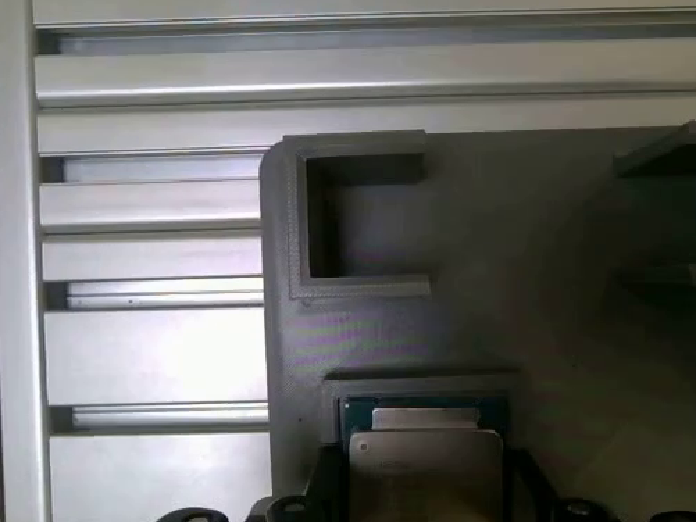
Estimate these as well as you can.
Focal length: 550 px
How far off is the cpu near (425, 490) from whoever took this picture in millimetres?
Answer:
136
How far is it from the grey tray near (564, 372) over to the cpu near (425, 490) in millimetres?
Answer:
56
The grey tray near (564, 372) — depth in millimetres?
Answer:
157
